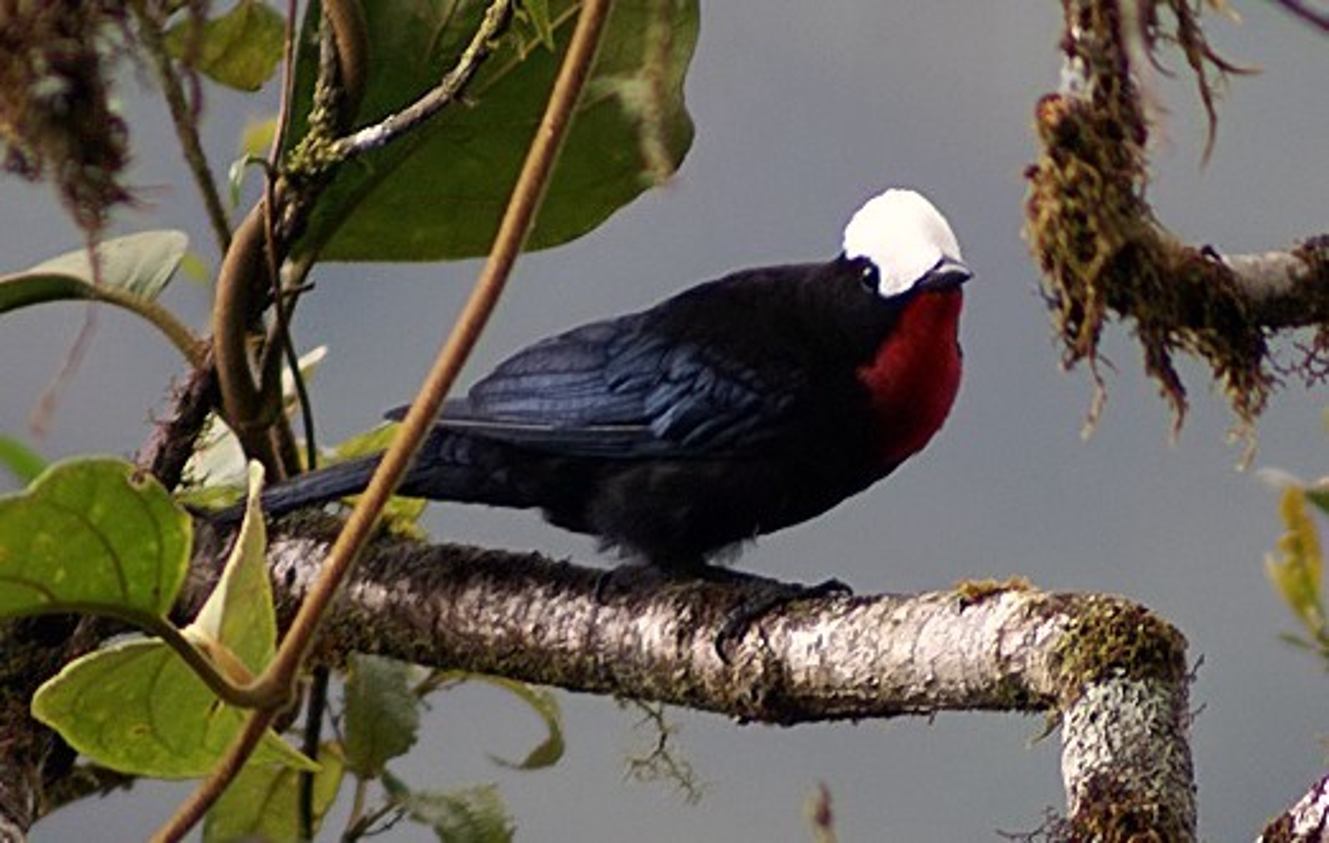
[request] How about the bird, does it exceed 9 cm across? Format: JSON
[reply] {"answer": false}
[request] Estimate how far from the lens the bird is. I need it in cm. No need to be exact. Format: JSON
[reply] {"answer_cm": 77}
